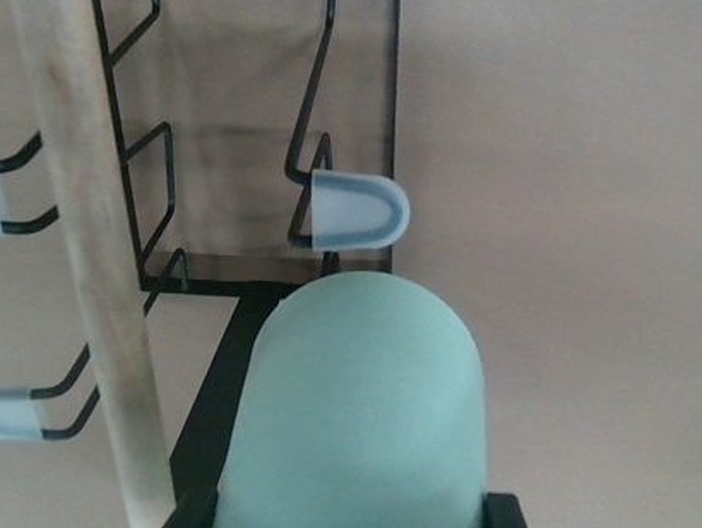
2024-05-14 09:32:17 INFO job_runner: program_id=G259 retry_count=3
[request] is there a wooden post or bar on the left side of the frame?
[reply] Yes, a light wooden one.
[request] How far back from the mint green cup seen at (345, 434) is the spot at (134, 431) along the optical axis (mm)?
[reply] 43
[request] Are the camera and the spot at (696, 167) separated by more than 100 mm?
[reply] Yep.
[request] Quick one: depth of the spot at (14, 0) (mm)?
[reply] 126
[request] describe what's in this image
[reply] A rounded mint green object, possibly a cup, sits at the bottom in front of a black wire rack with pale blue-tipped prongs, with a light wooden post on the left and a plain greyish-beige surface behind.
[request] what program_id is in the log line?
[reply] G259
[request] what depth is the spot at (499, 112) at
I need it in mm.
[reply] 295
